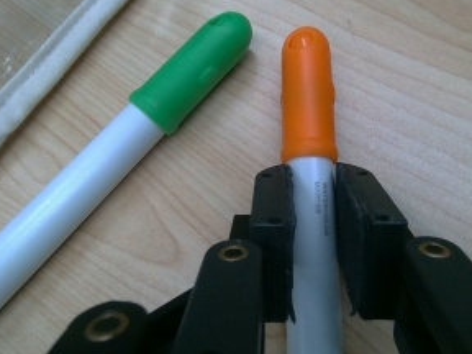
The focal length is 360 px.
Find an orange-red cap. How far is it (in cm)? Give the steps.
Location: (307, 72)
Endpoints: (282, 94), (333, 94)
Size in the image = 333 - 282 = 51 px
Real size ≈ 1.4 cm
Distance = focal length * real size / size in the image = 360 * 1.4 / 51 = 9.9 cm
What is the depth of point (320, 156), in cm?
9.0
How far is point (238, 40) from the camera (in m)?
0.119
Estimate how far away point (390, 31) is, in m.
0.132
